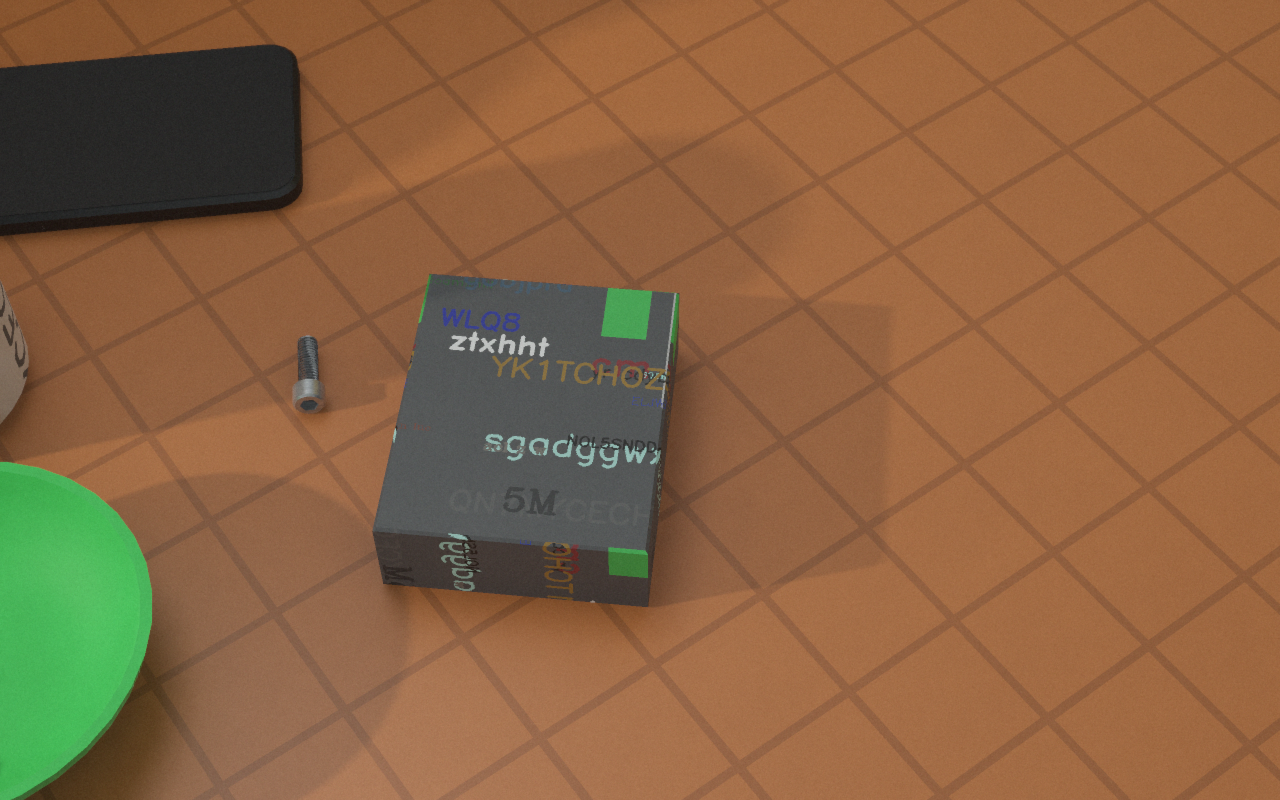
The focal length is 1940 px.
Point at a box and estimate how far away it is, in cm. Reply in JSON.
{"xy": [531, 441], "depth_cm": 51.5}
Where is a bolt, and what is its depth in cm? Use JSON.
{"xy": [308, 378], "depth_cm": 55.4}
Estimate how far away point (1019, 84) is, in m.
0.635
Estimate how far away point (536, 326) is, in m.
0.539
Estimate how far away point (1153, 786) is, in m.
0.485
